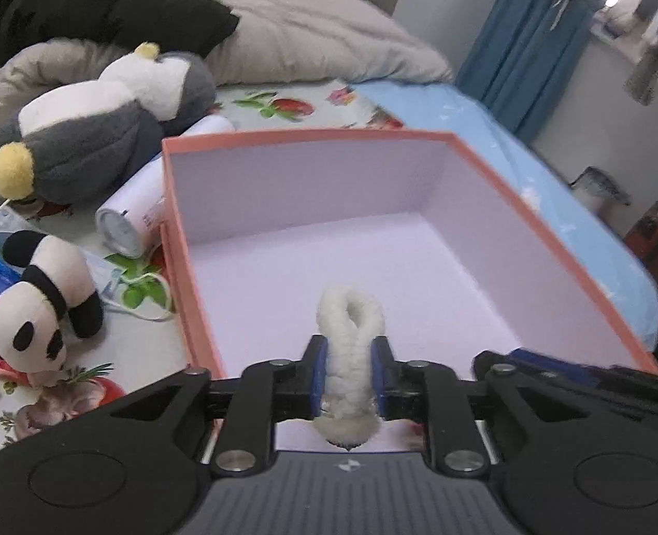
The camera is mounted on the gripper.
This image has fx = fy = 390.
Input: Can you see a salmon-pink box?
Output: Yes.
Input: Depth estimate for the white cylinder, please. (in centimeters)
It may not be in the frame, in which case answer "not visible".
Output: 30.1
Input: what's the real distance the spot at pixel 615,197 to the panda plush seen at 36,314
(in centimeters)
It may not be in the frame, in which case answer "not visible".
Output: 227.5
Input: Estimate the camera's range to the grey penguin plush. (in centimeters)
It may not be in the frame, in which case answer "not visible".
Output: 28.6
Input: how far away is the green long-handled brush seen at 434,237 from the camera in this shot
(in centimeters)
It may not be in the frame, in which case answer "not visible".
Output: not visible
